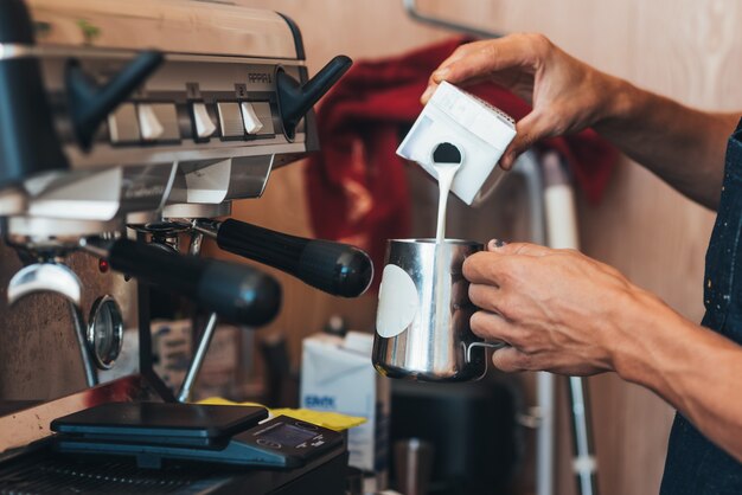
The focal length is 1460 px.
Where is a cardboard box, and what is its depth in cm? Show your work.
Location: (349, 392)
Edge pixels: (321, 334), (385, 470)
Size in the image = sqrt((385 - 321)**2 + (470 - 334)**2) = 150 px
True size ~ 15.2 cm
Depth = focal length * true size / size in the image = 1460 * 15.2 / 150 = 147.9 cm
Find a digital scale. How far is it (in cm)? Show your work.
Location: (193, 436)
Edge pixels: (51, 426), (343, 443)
Size in the image = sqrt((343 - 51)**2 + (443 - 426)**2) = 292 px
True size ~ 22.1 cm
Depth = focal length * true size / size in the image = 1460 * 22.1 / 292 = 110.5 cm
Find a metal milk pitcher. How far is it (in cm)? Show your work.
Location: (427, 314)
Edge pixels: (422, 239), (433, 380)
Size in the image = sqrt((433 - 422)**2 + (380 - 239)**2) = 141 px
True size ~ 11.4 cm
Depth = focal length * true size / size in the image = 1460 * 11.4 / 141 = 118.0 cm
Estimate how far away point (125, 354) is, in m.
1.259
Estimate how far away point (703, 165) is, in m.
1.511
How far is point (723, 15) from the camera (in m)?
1.874
